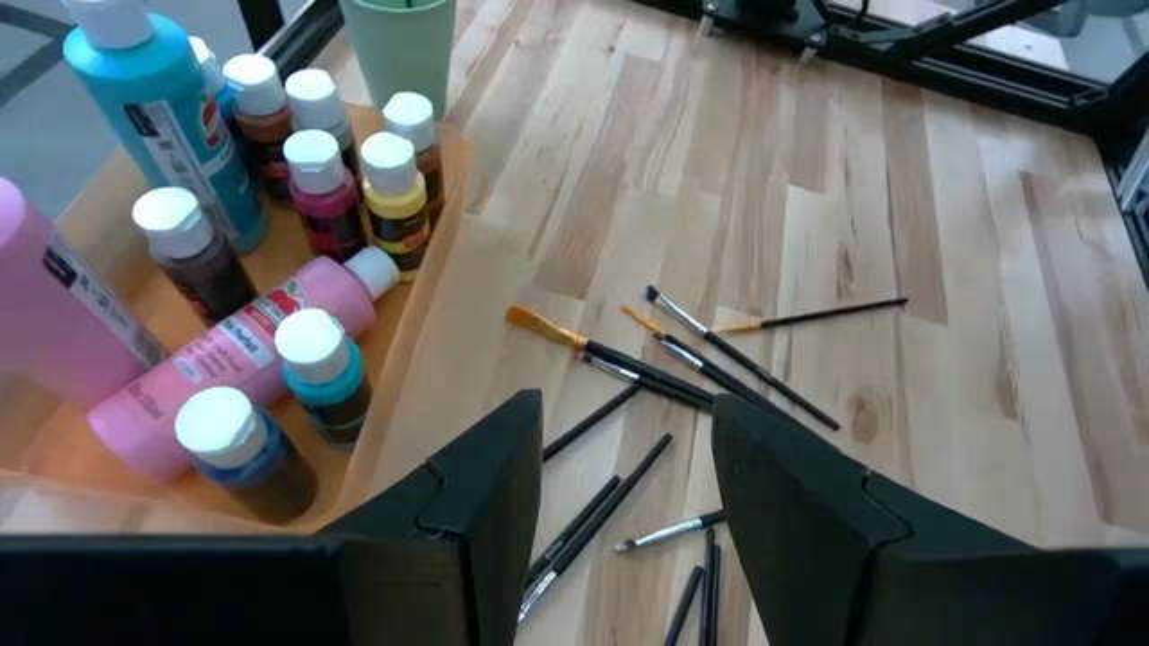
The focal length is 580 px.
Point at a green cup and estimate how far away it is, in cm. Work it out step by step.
Location: (401, 29)
Edges: (358, 59), (449, 59)
Apparent span = 449 − 358 = 91 px
Actual span ≈ 6.2 cm
Distance = focal length × actual span ÷ apparent span = 580 × 6.2 ÷ 91 = 39.5 cm
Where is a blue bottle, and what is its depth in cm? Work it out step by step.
Location: (130, 56)
Edges: (125, 147), (207, 92)
Apparent span = √((207 − 125)² + (147 − 92)²) = 99 px
Actual span ≈ 4.8 cm
Distance = focal length × actual span ÷ apparent span = 580 × 4.8 ÷ 99 = 28.1 cm
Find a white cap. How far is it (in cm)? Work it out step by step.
Location: (221, 431)
Edges: (190, 397), (251, 458)
Apparent span = √((251 − 190)² + (458 − 397)²) = 86 px
Actual span ≈ 3.2 cm
Distance = focal length × actual span ÷ apparent span = 580 × 3.2 ÷ 86 = 21.6 cm
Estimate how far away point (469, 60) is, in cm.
51.1
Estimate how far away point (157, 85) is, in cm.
26.4
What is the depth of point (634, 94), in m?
0.520
